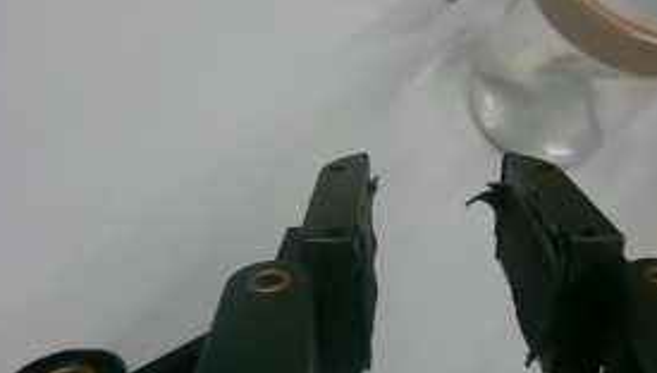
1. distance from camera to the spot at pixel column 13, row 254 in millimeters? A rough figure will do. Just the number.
206
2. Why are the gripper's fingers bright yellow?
They aren't yellow; they're black.
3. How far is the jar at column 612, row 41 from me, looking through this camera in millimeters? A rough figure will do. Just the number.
173
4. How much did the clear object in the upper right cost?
The photo doesn't show what it cost, so I can't tell.
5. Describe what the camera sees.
Two dark gripper fingers with worn, ragged inner pads reach up from the bottom of the view, with a gap between them. Beyond them is a plain, pale surface. A clear, rounded container with a tan rim is partly visible in the upper right corner.
